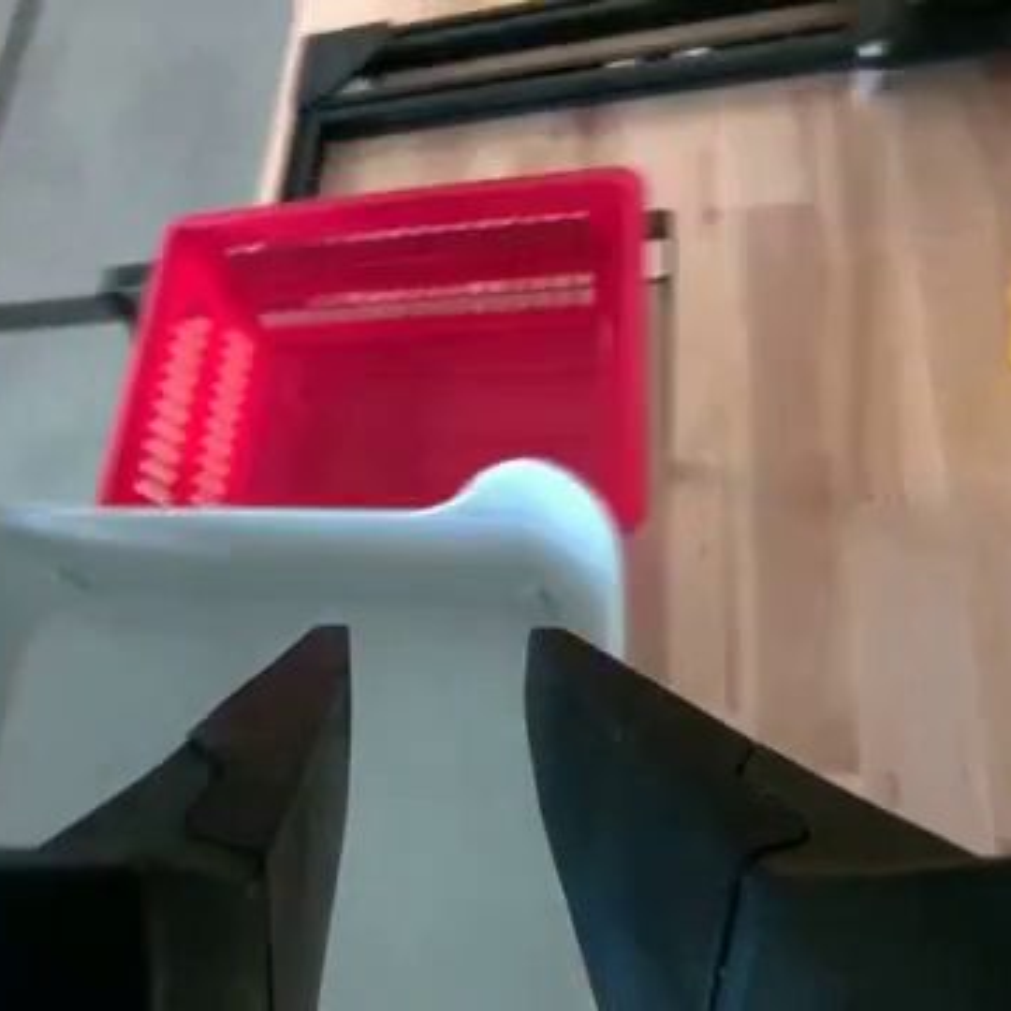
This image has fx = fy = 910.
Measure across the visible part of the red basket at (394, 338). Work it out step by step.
True size ≈ 15.6 cm
Edges: (140, 326), (648, 350)
Size in pixels = sqrt((648 - 140)^2 + (350 - 326)^2) = 509 px
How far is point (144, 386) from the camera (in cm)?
28.5
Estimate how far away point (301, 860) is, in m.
0.068
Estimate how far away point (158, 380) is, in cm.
29.0
